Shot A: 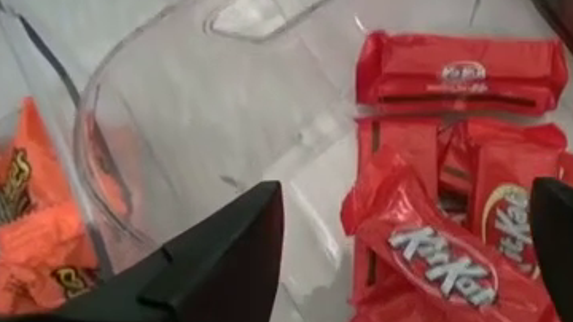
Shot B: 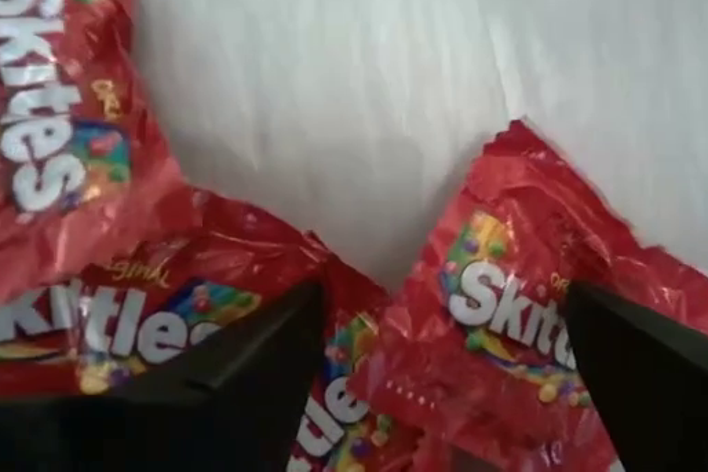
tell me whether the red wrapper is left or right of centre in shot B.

right

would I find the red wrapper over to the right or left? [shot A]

right

